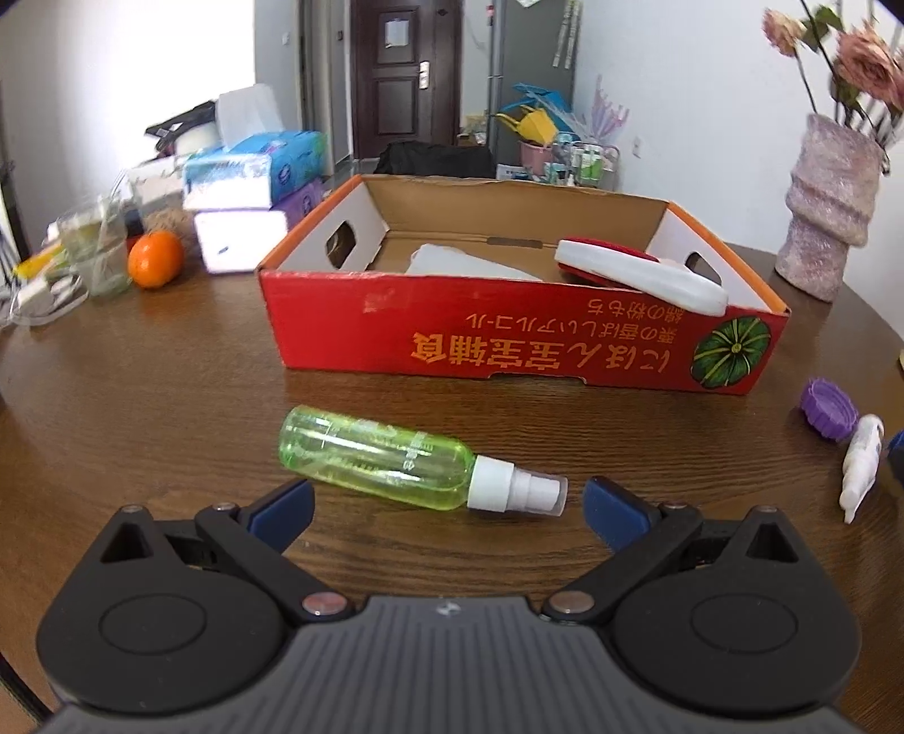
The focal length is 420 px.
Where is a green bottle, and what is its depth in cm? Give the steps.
Position in the image: (416, 467)
Edges: (414, 504), (429, 434)
Size in pixels = √((429 − 414)² + (504 − 434)²) = 72 px
Real size ≈ 3.0 cm
Depth = focal length × real size ÷ size in pixels = 420 × 3.0 ÷ 72 = 17.5 cm
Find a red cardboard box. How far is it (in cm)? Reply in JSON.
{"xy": [343, 306], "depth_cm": 22.0}
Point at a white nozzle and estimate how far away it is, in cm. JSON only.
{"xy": [500, 488], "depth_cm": 16.7}
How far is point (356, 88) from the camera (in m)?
3.611
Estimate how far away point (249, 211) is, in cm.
33.0
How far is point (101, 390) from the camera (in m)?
0.235
